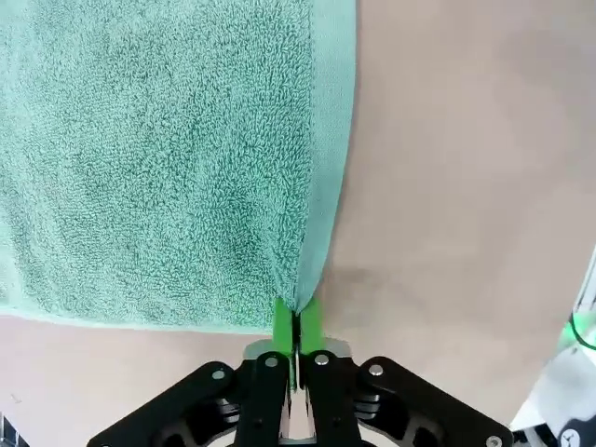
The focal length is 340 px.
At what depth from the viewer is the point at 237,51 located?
0.379 ft

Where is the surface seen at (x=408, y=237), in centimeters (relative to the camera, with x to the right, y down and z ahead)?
(4.8, 0.3, 14.1)

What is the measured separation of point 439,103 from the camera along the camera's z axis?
0.387 ft

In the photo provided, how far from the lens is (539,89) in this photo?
0.11m

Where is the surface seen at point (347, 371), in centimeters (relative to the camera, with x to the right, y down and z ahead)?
(1.6, 4.4, 9.8)

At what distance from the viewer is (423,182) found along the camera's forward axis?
13.1 centimetres

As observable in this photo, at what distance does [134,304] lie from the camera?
168 millimetres

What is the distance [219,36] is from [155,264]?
10.8 cm

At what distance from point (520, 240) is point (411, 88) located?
3.50 inches

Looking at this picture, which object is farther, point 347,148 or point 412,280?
point 412,280

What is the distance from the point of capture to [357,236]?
14.3 centimetres

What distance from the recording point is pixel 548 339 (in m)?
0.16

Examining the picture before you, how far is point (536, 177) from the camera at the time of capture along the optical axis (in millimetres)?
125

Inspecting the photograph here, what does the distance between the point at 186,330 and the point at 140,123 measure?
109 millimetres

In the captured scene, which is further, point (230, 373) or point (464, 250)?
point (464, 250)

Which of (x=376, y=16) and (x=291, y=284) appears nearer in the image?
(x=376, y=16)

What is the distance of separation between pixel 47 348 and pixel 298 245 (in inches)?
8.59

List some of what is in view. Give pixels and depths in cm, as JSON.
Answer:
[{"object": "towel", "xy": [159, 158], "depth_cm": 13.4}]
